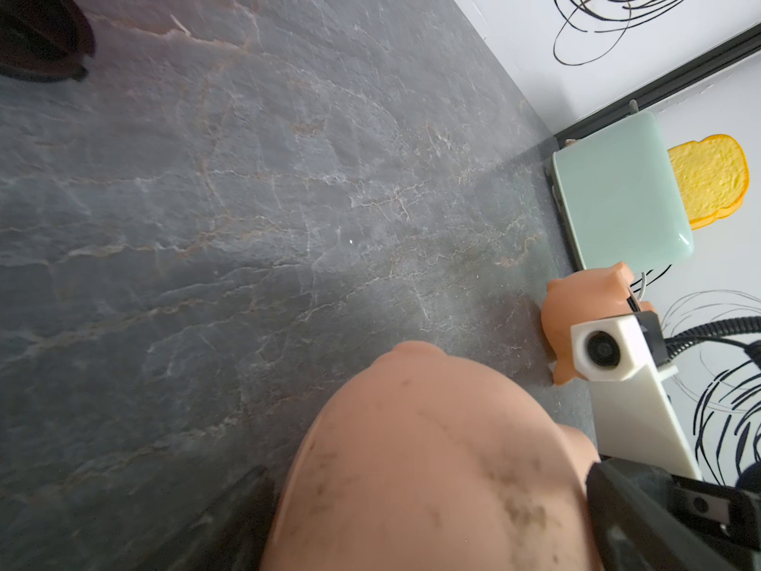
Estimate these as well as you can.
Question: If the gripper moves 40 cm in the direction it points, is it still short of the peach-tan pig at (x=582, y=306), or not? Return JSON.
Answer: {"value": false}

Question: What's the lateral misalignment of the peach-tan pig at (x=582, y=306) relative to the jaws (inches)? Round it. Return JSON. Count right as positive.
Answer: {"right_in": 6}

